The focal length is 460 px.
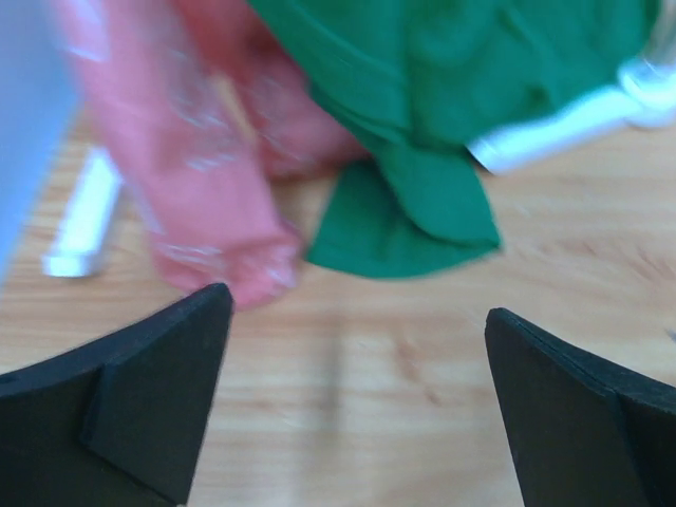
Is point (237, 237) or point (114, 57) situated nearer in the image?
point (114, 57)

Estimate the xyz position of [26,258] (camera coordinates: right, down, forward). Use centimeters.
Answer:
(-26.2, 0.4, 39.1)

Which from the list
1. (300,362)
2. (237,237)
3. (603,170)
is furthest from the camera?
(603,170)

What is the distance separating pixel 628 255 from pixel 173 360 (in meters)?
0.362

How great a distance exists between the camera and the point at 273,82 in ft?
0.956

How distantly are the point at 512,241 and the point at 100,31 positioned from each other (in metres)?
0.306

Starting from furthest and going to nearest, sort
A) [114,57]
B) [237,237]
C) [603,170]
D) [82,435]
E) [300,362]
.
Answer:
[603,170], [300,362], [237,237], [114,57], [82,435]

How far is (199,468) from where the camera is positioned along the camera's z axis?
29.5cm

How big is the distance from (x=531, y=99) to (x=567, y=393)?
0.321m

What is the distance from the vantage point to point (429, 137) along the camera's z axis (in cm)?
32.3

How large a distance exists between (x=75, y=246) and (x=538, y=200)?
383 mm

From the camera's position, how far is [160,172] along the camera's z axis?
0.758 feet

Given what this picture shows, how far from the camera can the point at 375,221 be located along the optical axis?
37.2cm

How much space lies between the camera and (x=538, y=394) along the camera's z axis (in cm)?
10.6

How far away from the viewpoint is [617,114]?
1.302 feet

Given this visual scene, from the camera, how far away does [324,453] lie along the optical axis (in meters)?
0.294

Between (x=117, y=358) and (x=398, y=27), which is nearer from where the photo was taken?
(x=117, y=358)

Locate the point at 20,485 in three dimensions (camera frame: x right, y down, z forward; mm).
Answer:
(-44, 32, 64)

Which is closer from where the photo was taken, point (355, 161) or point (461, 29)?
point (461, 29)

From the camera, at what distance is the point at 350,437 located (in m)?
0.298

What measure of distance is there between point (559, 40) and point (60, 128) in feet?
1.612

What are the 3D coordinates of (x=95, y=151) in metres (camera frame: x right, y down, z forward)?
(-0.235, -0.099, 0.450)

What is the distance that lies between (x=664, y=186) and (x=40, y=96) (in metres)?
0.594
